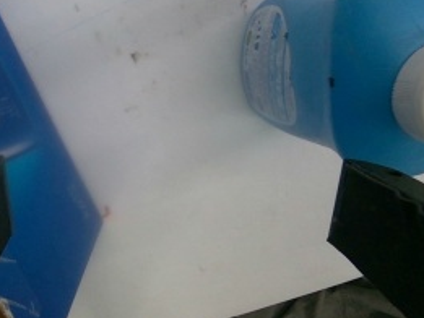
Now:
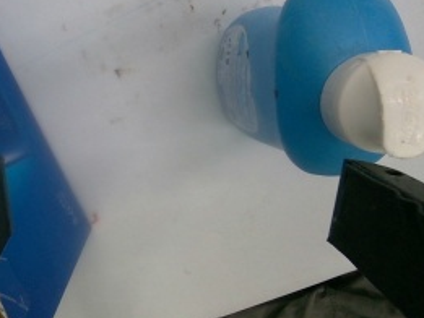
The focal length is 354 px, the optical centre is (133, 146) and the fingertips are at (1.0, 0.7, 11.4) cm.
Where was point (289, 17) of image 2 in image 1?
out of view
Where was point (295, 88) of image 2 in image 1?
[358, 76]
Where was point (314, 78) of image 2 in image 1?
[384, 64]
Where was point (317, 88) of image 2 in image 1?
[389, 76]
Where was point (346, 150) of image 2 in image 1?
[421, 149]
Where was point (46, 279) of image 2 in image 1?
[56, 277]
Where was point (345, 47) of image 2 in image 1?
out of view
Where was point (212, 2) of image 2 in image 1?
out of view
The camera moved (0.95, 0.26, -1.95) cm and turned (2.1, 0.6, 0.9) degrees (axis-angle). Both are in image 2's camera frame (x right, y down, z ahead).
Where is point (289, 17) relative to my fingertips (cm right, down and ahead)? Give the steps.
Same point in image 1: out of view, so can't triangulate
Depth ≈ 14.1 cm
Right of the camera = (x - centre x) × depth / focal length = (289 - 133) × 14.1 / 354 = 6.2 cm
Down from the camera = (y - centre y) × depth / focal length = (17 - 146) × 14.1 / 354 = -5.1 cm
Offset = (right, down, depth) - fingertips = (6.2, -5.1, 14.1) - (1.0, 0.7, 11.4) = (5.2, -5.8, 2.7) cm
Between the fingers? no
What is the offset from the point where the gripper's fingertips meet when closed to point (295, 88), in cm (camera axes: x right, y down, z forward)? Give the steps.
Same point in image 1: (358, 76)
Lens distortion: small
Without the rotation = (358, 76) rotated by (-2.1, -0.6, -0.9) degrees = (350, 86)
Disparity in x = 350 - 295 = 55 px
Pixels from centre = 350 - 133 = 217 px
Depth = (focal length × move right - pixels from centre × move ahead) / disparity = (354 × 0.95 - 217 × (-1.95)) / 55 = (336.3 - (-423.15)) / 55 = 759.45 / 55 = 13.8 cm
Right of the camera = (x - centre x) × depth / focal length = (295 - 133) × 13.8 / 354 = 6.3 cm
Down from the camera = (y - centre y) × depth / focal length = (88 - 146) × 13.8 / 354 = -2.3 cm
Offset = (right, down, depth) - fingertips = (6.3, -2.3, 13.8) - (1.0, 0.7, 11.4) = (5.3, -3.0, 2.4) cm
Between the fingers? no
